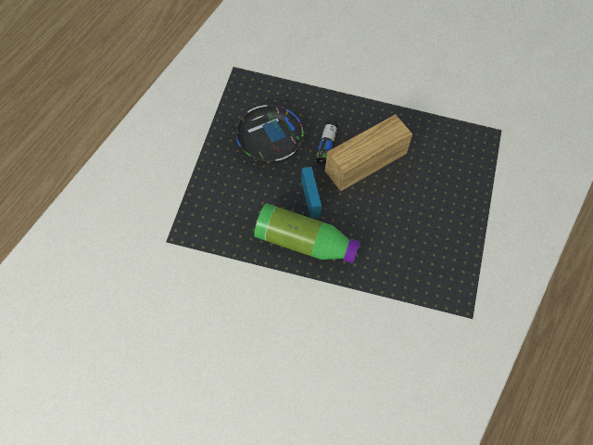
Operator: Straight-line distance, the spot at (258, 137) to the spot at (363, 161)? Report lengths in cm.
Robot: 16 cm.
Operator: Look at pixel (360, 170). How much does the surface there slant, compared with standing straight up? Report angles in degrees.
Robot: 0 degrees.
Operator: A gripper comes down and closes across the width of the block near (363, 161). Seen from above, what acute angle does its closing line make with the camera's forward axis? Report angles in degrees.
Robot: 34 degrees.
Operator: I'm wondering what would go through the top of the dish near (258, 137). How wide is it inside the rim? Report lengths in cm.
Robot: 9 cm.
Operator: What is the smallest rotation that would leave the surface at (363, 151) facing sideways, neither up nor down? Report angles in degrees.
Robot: 90 degrees.
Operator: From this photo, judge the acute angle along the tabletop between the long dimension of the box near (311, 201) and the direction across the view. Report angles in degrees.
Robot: 78 degrees.
